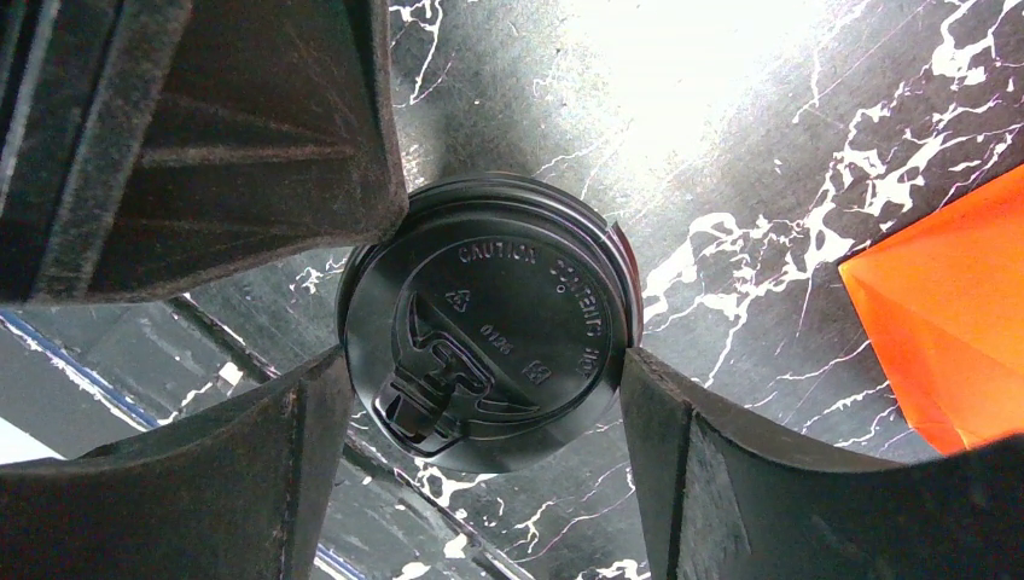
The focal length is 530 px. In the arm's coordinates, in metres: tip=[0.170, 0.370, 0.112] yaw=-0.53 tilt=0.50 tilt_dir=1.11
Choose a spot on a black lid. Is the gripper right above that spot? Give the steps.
Black lid: at (488, 305)
Where the gripper would land: (485, 357)
Offset right in the picture ≈ 0.001 m
Offset up in the picture ≈ 0.018 m
Picture right, in the arm's axes = (cos(yaw), sin(yaw)) = (cos(-0.53), sin(-0.53)) = (0.863, -0.506)
Picture up, in the arm's axes = (-sin(yaw), cos(yaw)) = (0.506, 0.863)
Move = offset right × picture right + offset up × picture up = 0.001 × (0.863, -0.506) + 0.018 × (0.506, 0.863) = (0.010, 0.015) m
Target = tip + move = (0.170, 0.370) + (0.010, 0.015) = (0.180, 0.385) m
Distance to move = √(0.010² + 0.015²) = 0.018 m
Lined up (within 0.02 m)? 0.018 < 0.02, so yes
